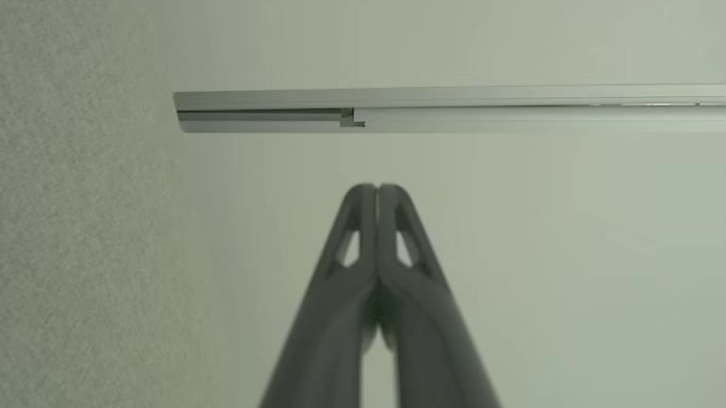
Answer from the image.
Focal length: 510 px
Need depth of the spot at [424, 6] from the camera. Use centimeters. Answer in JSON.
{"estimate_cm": 63}

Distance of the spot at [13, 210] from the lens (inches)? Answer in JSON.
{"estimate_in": 9}

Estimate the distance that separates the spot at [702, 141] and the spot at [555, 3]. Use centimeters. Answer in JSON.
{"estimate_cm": 31}

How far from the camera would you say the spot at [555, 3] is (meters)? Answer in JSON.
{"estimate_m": 0.61}

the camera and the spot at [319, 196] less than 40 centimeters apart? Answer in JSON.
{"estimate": false}

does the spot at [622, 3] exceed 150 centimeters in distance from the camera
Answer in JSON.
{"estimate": false}

